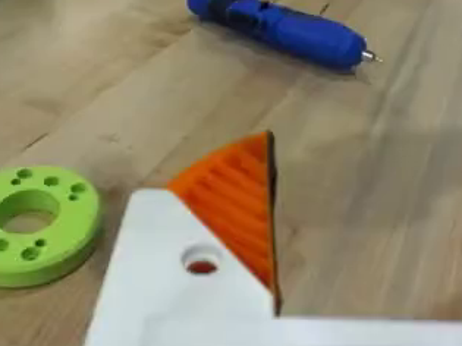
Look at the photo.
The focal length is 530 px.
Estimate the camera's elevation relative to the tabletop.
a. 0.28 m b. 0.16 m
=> a.
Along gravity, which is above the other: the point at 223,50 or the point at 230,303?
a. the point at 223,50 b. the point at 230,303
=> b.
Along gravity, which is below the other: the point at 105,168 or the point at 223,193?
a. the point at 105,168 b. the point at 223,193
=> a.
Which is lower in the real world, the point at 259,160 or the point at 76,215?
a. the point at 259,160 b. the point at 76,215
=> b.
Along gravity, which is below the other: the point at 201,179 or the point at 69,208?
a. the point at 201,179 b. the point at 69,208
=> b.
